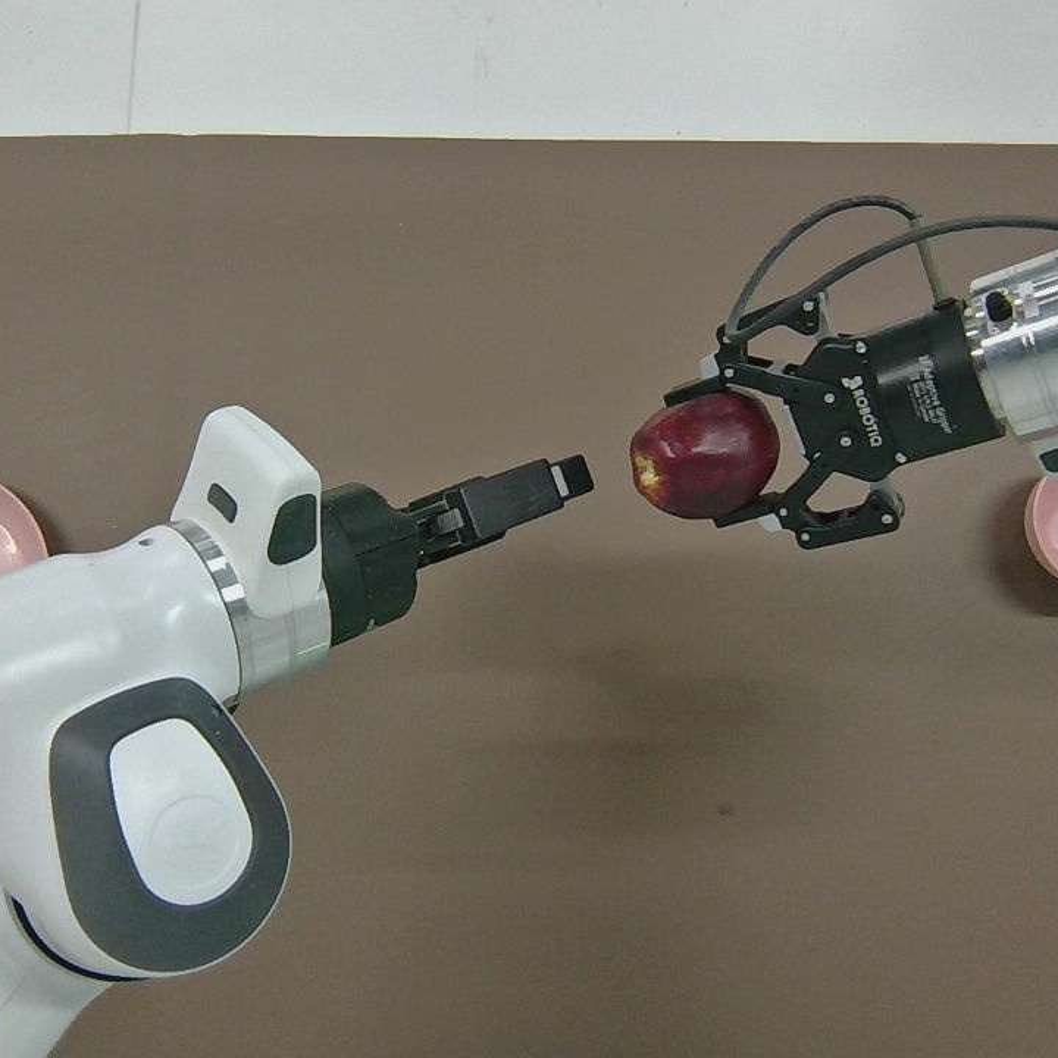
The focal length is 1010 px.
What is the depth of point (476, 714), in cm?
85.7
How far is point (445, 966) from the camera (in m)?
0.827
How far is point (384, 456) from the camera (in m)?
0.888
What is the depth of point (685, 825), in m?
0.851
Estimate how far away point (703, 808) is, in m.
0.850
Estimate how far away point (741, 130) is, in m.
0.936
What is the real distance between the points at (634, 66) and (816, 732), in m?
0.632
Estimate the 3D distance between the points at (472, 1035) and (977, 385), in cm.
64.3
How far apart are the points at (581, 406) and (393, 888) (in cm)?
44.3
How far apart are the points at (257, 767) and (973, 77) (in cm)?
90.6
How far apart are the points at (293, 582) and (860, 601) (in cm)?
57.5
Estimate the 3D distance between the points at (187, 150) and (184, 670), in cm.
67.0
